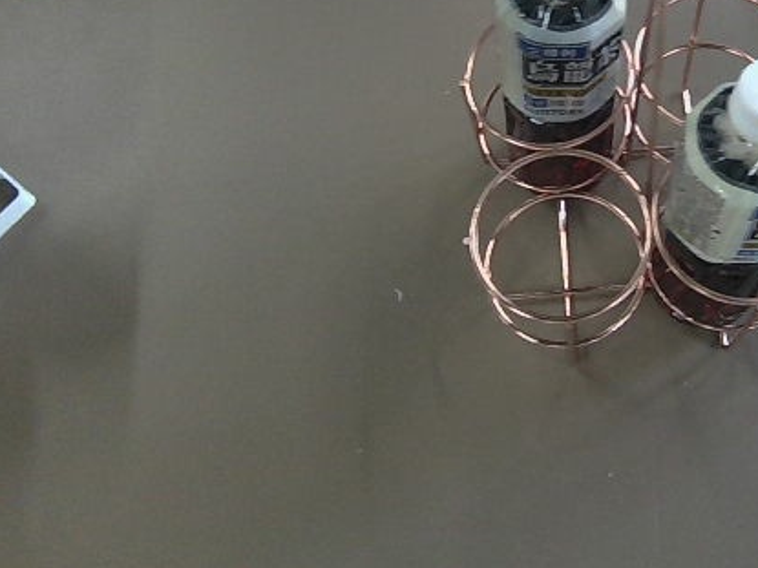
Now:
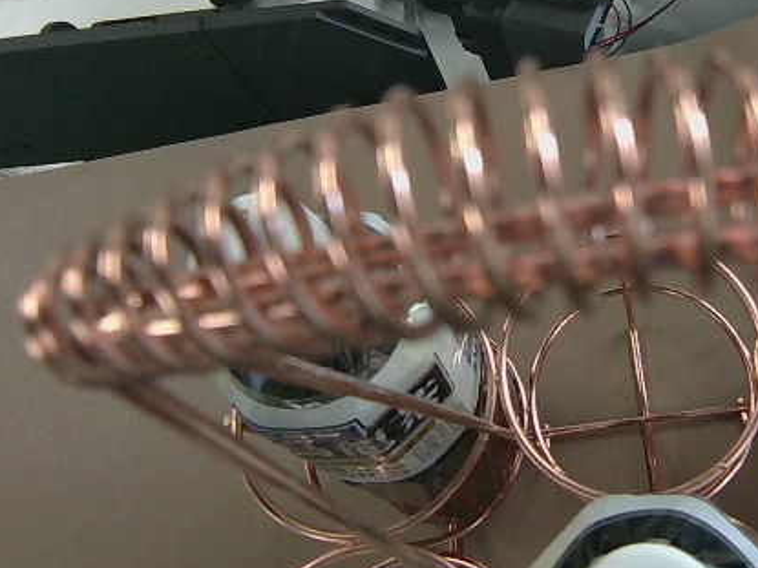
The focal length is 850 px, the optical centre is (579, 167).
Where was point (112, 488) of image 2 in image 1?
[315, 179]
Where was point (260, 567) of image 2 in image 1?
[429, 227]
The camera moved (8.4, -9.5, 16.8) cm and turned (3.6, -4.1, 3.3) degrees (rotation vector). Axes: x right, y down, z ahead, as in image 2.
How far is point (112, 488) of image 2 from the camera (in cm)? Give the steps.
Match in image 1: (315, 179)
Lens distortion: small
With the camera's turn undone = (315, 179) rotated by (-3.6, 4.1, -3.3) degrees = (382, 245)
Disparity in x = 382 − 112 = 270 px
Pixels from centre = 382 − 579 = -197 px
Depth = (focal length × move right − pixels from centre × move ahead) ÷ disparity = (850 × 8.4 − (-197) × 16.8) ÷ 270 = (7140 − (-3309.6)) ÷ 270 = 10449.6 ÷ 270 = 38.7 cm
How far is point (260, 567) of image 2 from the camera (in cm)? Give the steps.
Match in image 1: (429, 227)
Lens distortion: small
With the camera's turn undone = (429, 227) rotated by (-3.6, 4.1, -3.3) degrees = (495, 287)
Disparity in y = 287 − 567 = -280 px
Pixels from centre = 287 − 167 = 120 px
Depth = (focal length × move down − pixels from centre × move ahead) ÷ disparity = (850 × (-9.5) − 120 × 16.8) ÷ (-280) = (-8075 − 2016) ÷ (-280) = -10091 ÷ (-280) = 36.0 cm
